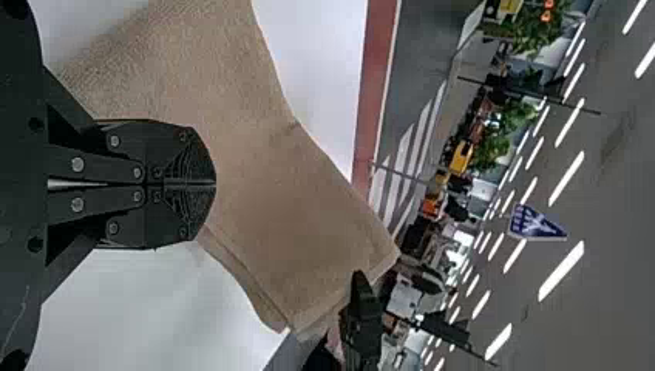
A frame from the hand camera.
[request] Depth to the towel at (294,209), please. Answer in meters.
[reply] 0.387 m or so.
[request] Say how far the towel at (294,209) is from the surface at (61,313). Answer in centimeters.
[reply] About 22.5 cm apart.
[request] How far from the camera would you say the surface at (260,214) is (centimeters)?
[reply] 37.6 cm.
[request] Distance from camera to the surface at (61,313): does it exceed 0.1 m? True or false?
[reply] True
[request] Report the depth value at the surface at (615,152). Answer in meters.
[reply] Somewhere near 4.623 m.
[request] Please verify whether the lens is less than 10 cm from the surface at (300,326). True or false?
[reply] False
